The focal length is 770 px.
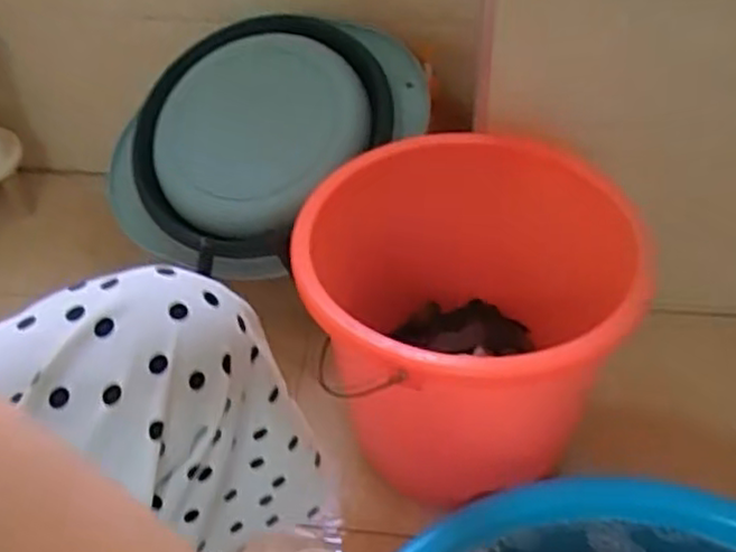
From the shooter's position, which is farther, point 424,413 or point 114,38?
point 114,38

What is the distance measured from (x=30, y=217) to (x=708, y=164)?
38.94 inches

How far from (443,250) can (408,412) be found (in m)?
0.238

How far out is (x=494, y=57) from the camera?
2.841ft

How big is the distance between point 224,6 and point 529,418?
0.700 meters

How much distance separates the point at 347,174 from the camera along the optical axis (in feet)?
2.629

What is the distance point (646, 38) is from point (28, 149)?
37.52 inches

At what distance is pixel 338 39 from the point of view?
3.186ft

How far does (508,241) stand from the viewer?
812 millimetres

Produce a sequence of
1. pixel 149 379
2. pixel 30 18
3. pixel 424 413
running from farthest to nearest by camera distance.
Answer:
pixel 30 18 → pixel 424 413 → pixel 149 379

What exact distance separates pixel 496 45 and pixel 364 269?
293 millimetres

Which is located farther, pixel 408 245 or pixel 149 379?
pixel 408 245

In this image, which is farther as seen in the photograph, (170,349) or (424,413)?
(424,413)

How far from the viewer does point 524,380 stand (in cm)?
60.4

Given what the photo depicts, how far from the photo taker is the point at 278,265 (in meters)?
0.890

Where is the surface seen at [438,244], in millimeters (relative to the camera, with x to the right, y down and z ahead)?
(77, -35, 847)

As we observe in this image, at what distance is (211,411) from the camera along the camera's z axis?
466 millimetres

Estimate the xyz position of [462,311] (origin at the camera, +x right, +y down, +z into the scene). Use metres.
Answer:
(0.117, 0.044, 0.970)

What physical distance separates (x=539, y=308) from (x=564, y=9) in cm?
32.5

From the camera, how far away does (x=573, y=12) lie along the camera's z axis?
2.585ft

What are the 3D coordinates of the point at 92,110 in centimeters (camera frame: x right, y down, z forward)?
(-43.5, -26.2, 118.3)

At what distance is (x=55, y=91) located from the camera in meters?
1.165

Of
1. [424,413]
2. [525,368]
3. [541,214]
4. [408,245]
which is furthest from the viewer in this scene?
[408,245]
